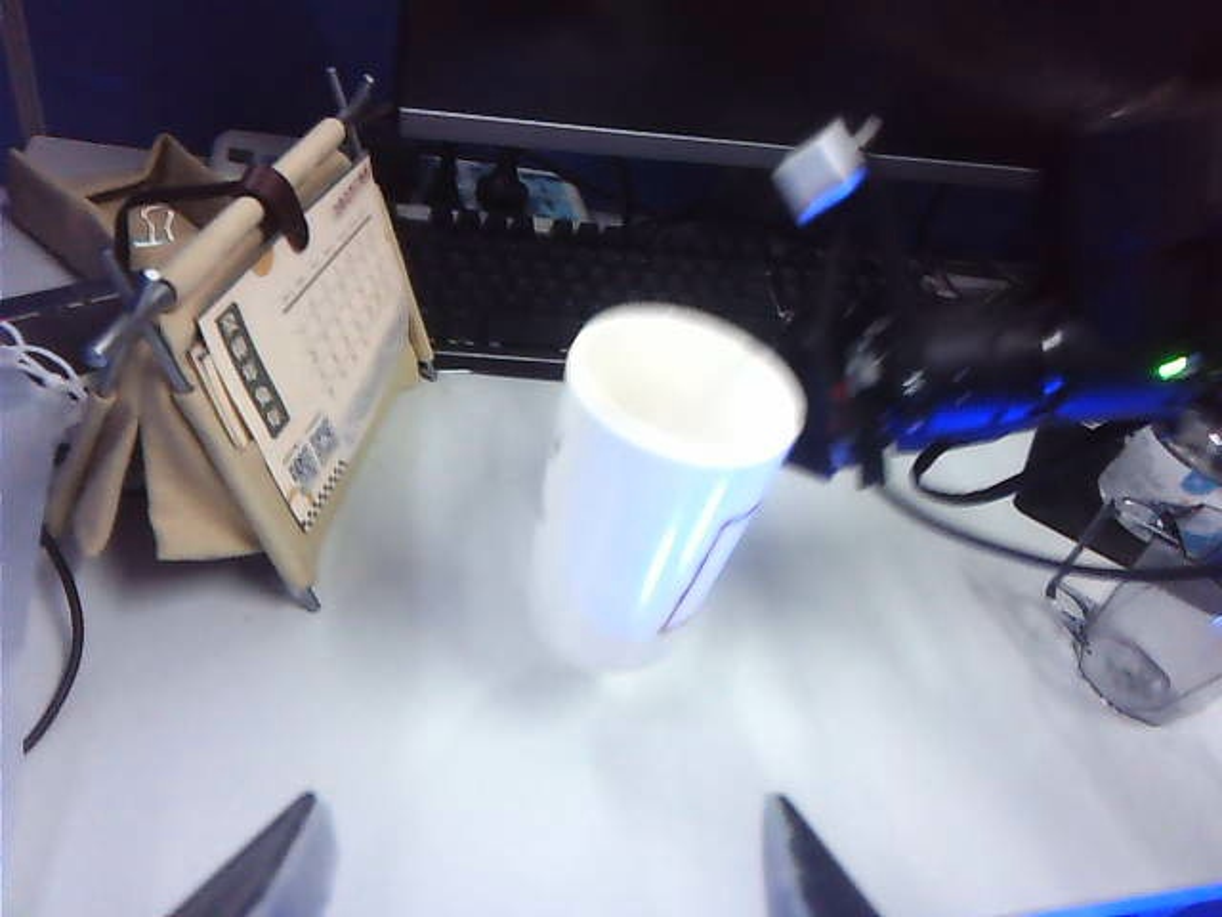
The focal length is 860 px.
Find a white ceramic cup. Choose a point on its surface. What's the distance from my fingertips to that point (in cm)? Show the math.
Where the fingertips would meet: pixel (542, 808), depth ≈ 9.5 cm
White ceramic cup: pixel (659, 488), depth ≈ 26.8 cm
Ahead = object depth - fingertip depth = 26.8 - 9.5 = 17.3 cm
Right of the fingertips ≈ 1.9 cm
Down from the fingertips ≈ -2.9 cm
Straight-line distance = √(ahead² + right² + down²) = √(17.3² + 1.9² + (-2.9)²) = 17.6 cm
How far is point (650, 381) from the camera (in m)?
0.31
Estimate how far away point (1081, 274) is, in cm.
30.4
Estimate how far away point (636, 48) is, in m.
0.50
